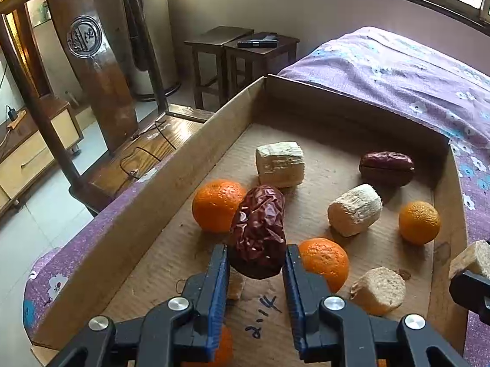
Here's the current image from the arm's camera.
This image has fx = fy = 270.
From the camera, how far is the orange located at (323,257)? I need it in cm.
13.7
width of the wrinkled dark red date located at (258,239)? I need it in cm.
2.3
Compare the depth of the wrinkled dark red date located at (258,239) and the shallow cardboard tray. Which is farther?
shallow cardboard tray
